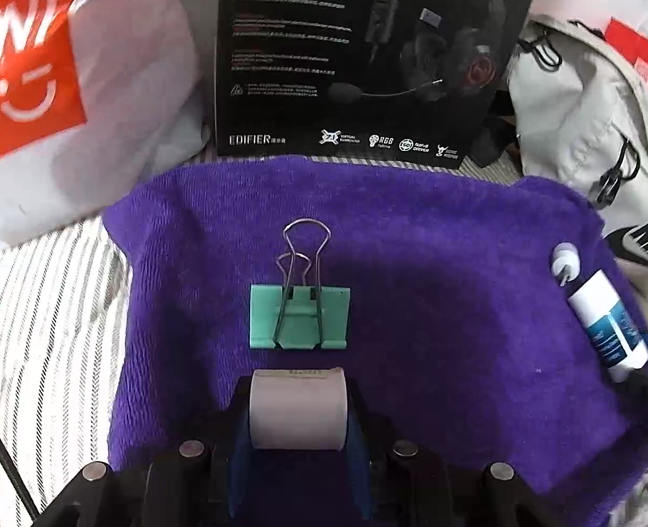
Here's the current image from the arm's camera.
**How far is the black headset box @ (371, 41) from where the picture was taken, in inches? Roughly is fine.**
7 inches or so.

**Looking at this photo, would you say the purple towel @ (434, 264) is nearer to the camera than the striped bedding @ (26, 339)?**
no

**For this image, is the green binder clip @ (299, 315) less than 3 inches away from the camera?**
no

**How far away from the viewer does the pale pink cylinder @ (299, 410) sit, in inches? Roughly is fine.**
About 4 inches.

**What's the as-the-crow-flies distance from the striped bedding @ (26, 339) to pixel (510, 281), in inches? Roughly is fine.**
11 inches or so.

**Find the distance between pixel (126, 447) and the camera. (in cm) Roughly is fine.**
Pixel (126, 447) sits about 7 centimetres away.

